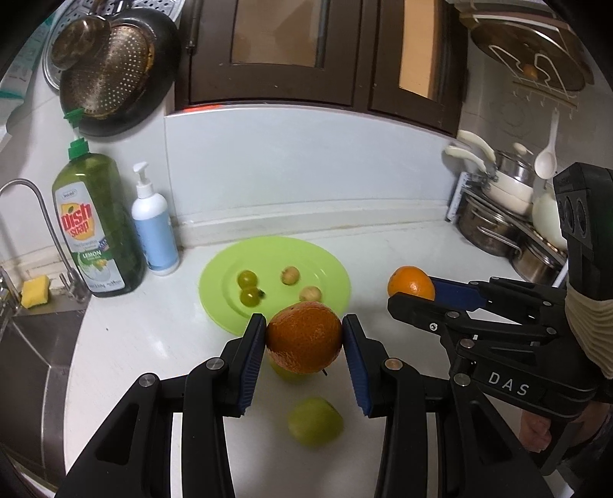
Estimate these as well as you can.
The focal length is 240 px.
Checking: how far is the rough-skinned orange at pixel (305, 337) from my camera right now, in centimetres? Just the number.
10.2
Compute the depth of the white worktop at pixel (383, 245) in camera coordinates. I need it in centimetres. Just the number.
47.8
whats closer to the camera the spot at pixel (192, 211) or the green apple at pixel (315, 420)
green apple at pixel (315, 420)
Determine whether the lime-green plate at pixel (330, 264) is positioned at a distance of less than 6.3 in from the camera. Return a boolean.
false
